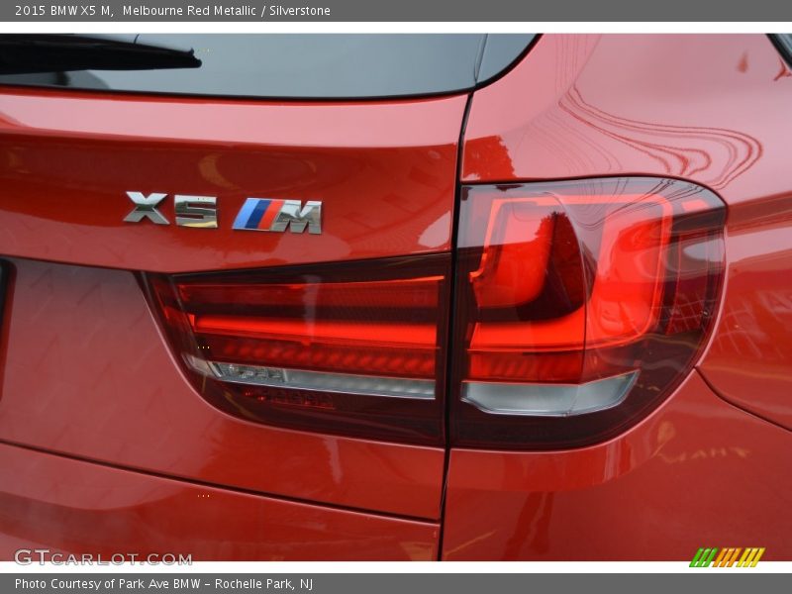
What's the distance to the led light bar strip seen at x=316, y=380 from the camera position, in cm? Roughly is fine.
106 cm

Let me know the depth of the red taillight lens seen at x=518, y=321. Answer in cm. Roughly is fine.
102 cm

What's the range from the camera to the chrome x5 badge seen at x=243, y=221, in cm? Roughly is fine.
103 cm

For this image, determine the depth of the m logo badge seen at x=279, y=216. Answer in cm. Roughly is fine.
103 cm

Looking at this photo, what's the depth of the spot at x=584, y=349, in cm? Roughly is fine.
101 cm

